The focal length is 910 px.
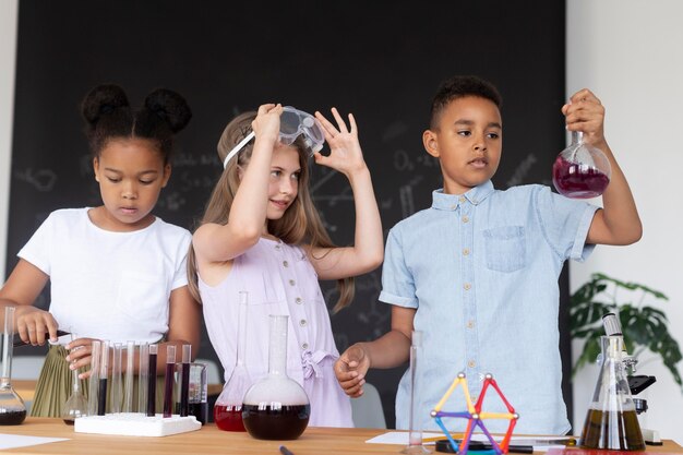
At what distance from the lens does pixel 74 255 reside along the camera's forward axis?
2447 mm

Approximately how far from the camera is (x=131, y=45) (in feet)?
15.4

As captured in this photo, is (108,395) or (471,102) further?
(471,102)

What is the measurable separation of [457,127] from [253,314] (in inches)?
28.6

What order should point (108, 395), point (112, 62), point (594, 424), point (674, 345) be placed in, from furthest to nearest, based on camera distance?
1. point (112, 62)
2. point (674, 345)
3. point (108, 395)
4. point (594, 424)

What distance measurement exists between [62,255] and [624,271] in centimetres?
267

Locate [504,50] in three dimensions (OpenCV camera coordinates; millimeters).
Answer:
(785, -850, 4371)

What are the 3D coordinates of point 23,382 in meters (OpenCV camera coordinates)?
(-1.32, 0.64, 3.76)

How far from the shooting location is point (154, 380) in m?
1.70

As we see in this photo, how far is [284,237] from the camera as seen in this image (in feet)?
7.70

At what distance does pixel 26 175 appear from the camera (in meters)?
4.63

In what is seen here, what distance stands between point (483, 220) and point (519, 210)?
9 cm

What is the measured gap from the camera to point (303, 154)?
228cm

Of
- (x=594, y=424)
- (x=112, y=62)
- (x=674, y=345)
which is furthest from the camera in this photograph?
(x=112, y=62)

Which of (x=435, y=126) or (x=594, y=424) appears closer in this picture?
(x=594, y=424)

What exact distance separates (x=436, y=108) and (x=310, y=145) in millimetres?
400

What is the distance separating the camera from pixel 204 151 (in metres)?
4.53

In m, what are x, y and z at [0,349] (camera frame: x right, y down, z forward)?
(-0.65, 0.23, 1.75)

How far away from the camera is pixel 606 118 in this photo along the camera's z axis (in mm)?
4238

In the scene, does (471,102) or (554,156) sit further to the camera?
(554,156)

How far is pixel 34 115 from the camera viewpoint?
4660 mm

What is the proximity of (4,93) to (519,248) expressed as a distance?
3.39 m

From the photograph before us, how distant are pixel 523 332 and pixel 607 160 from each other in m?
0.59
